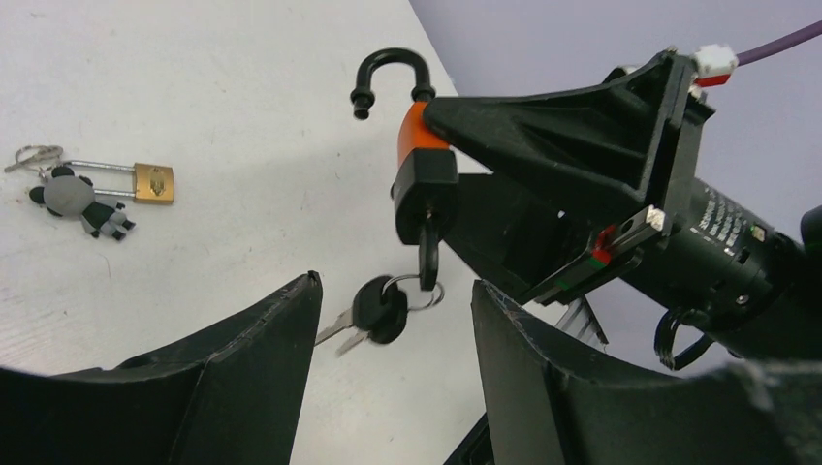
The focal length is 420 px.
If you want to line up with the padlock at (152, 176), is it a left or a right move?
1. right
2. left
2
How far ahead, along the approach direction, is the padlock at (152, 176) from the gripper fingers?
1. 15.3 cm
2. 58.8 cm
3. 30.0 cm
1
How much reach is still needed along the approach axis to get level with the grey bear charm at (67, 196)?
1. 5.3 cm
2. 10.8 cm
2
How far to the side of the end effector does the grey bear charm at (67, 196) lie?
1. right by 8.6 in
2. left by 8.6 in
2
